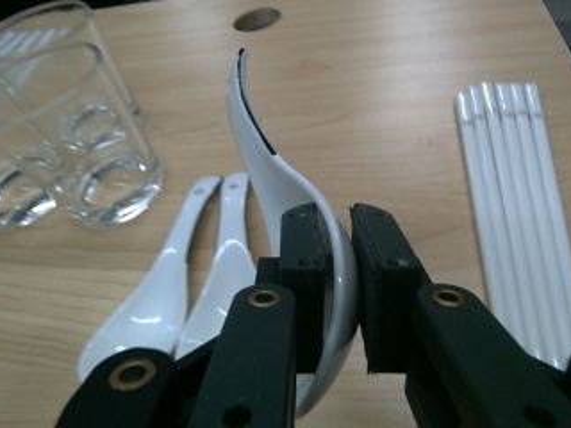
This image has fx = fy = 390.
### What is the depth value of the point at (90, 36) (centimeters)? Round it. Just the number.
24

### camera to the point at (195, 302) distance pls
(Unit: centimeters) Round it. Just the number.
20

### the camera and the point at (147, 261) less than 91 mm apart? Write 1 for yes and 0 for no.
0

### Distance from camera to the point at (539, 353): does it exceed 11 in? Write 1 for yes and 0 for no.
0

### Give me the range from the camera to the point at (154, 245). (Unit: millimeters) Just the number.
228

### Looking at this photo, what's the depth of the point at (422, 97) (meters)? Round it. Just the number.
0.26

